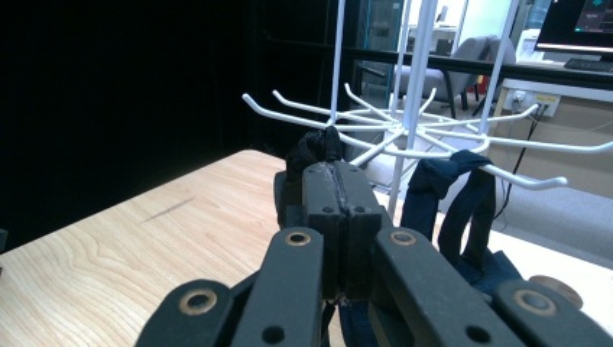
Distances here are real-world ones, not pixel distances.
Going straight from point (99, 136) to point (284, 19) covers 85.3 centimetres.
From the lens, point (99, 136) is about 98.8 centimetres away.
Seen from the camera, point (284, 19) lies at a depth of 133.6 centimetres.
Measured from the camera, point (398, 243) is 7.1 centimetres away.
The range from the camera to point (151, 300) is 32.2 centimetres.
